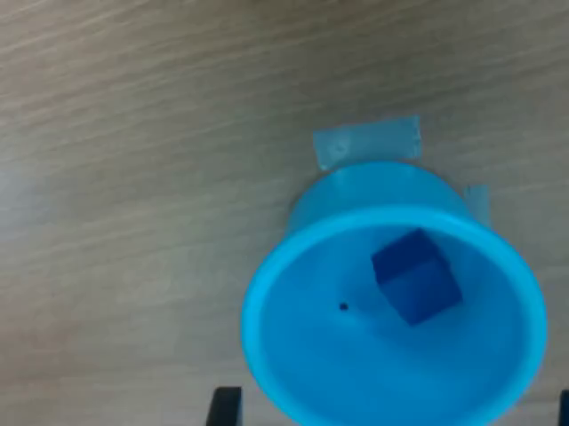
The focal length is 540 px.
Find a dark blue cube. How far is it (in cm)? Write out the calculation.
Position in the image: (417, 276)
Edge pixels: (394, 242), (436, 313)
Apparent size = sqrt((436 - 394)^2 + (313 - 242)^2) = 82 px
Real size: about 3.5 cm
Distance = focal length * real size / apparent size = 540 * 3.5 / 82 = 23.0 cm
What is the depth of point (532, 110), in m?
0.218
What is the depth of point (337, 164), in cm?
23.5
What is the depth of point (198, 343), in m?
0.284
